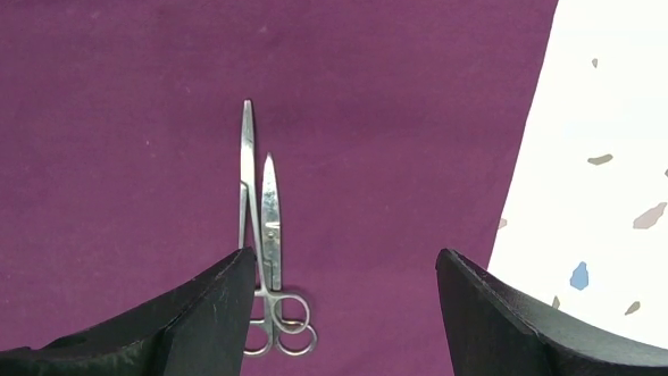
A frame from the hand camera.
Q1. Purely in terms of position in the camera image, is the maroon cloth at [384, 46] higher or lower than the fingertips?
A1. The maroon cloth at [384, 46] is higher in the camera image.

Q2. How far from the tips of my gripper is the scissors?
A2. 0.108 m away.

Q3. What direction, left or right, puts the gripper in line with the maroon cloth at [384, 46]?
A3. Looks like right.

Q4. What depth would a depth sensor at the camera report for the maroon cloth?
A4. Close to 0.212 m.

